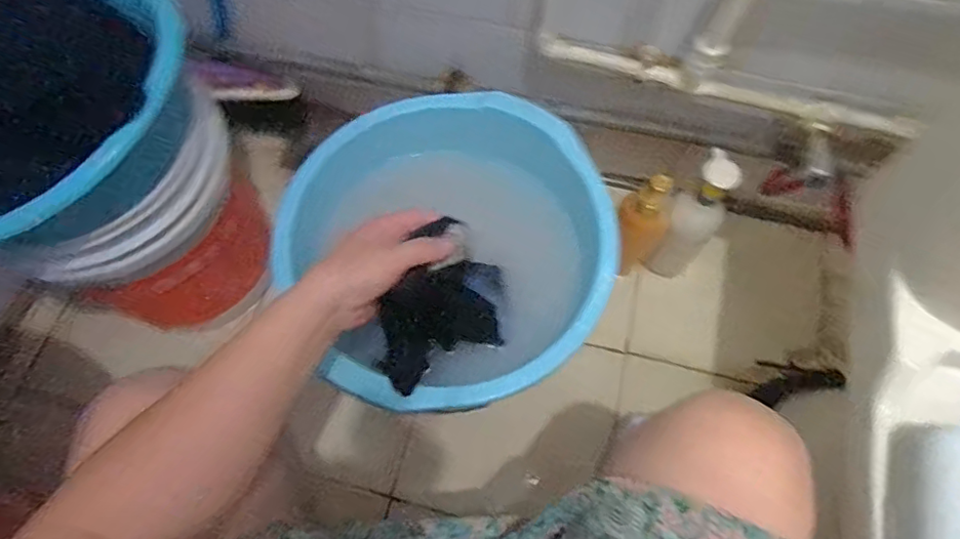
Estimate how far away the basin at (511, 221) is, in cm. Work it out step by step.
Edges: (271, 251), (620, 251)
True size ≈ 38.1 cm
Size in the image = 620 - 271 = 349 px
Focal length ≈ 580 px
Distance from the camera = focal length * true size / size in the image = 580 * 38.1 / 349 = 63.3 cm
